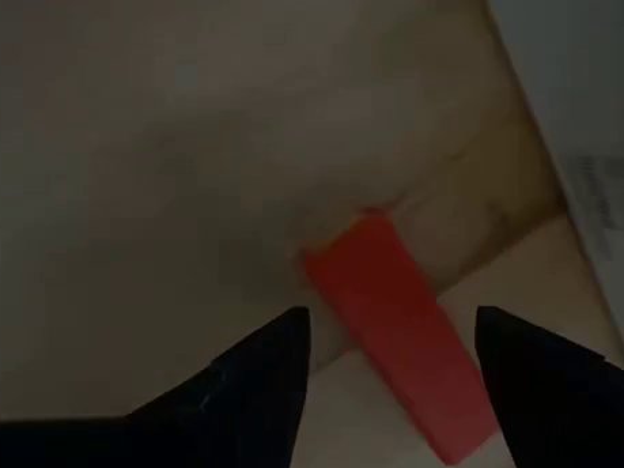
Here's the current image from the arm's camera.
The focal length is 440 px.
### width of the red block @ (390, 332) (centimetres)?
2.6 cm

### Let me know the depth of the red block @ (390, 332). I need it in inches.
4.9 in

